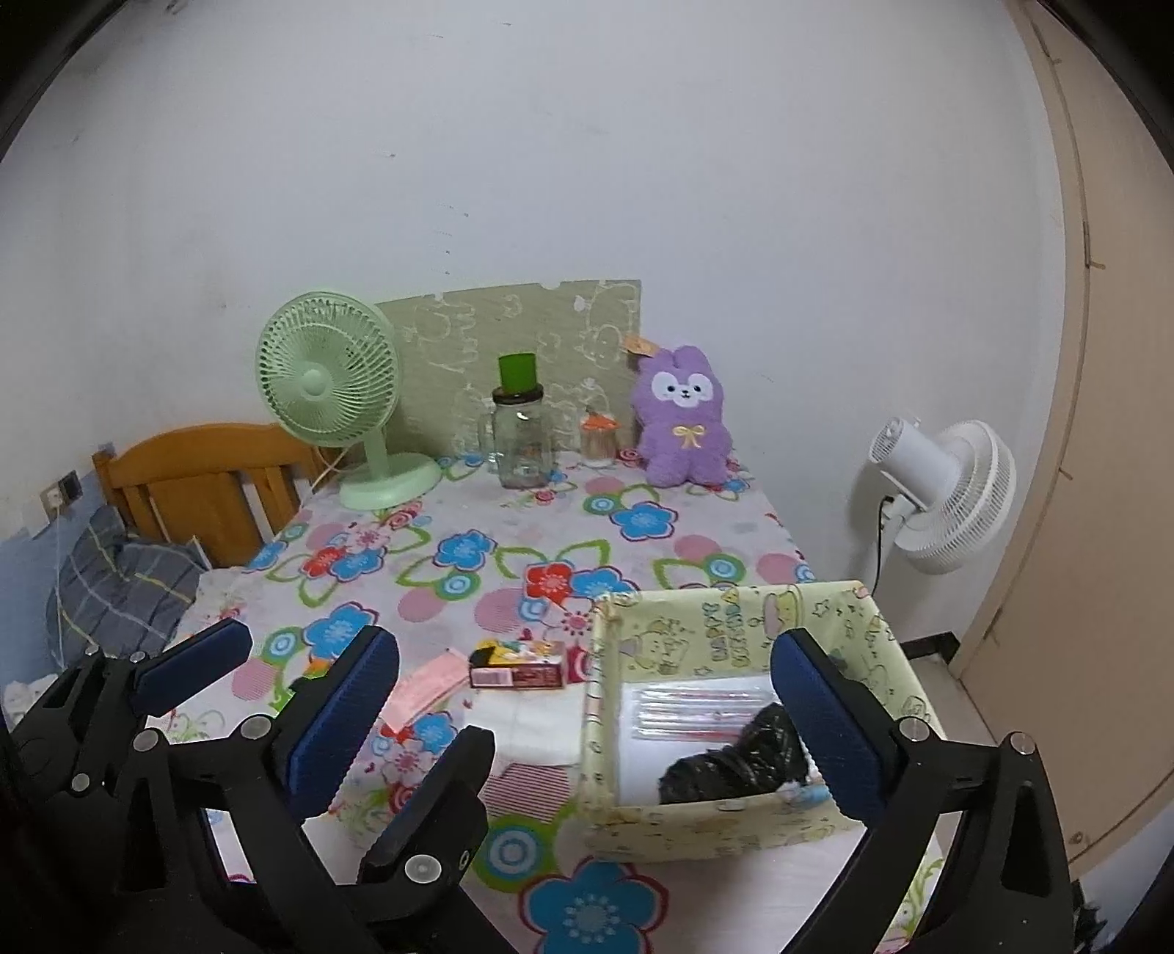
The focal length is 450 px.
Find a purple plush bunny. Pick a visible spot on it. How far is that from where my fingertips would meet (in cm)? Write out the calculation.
Where the fingertips would meet: pixel (587, 627), depth ≈ 12.9 cm
Purple plush bunny: pixel (681, 419), depth ≈ 61.1 cm
Forward = object depth - fingertip depth = 61.1 - 12.9 = 48.2 cm
Right of the fingertips ≈ 13.5 cm
Down from the fingertips ≈ -15.3 cm
Straight-line distance = √(forward² + right² + down²) = √(48.2² + 13.5² + (-15.3)²) = 52.3 cm
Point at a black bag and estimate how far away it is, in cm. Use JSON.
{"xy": [735, 763], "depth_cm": 23.4}
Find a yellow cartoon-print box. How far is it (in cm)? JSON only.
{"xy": [741, 622], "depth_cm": 29.0}
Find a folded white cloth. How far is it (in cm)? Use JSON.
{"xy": [531, 727], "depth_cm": 27.8}
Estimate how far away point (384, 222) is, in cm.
57.6
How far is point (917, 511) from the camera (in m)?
0.627
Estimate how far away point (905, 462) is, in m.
0.582
